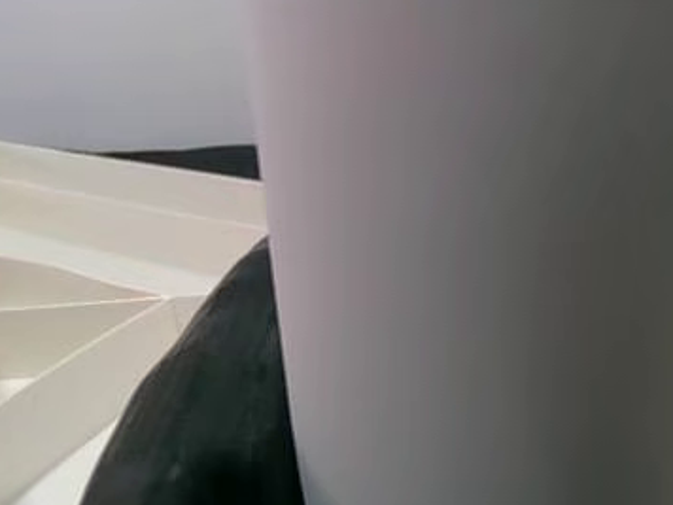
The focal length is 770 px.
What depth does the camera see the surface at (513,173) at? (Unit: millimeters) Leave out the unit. 47
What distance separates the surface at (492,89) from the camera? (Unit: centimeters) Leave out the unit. 4.5
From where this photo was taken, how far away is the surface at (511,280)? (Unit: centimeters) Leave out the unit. 5.2
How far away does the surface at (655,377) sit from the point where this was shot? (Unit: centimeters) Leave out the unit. 5.5
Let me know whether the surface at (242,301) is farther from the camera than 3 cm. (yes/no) Yes.
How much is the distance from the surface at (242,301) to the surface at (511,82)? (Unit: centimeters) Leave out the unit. 3.6
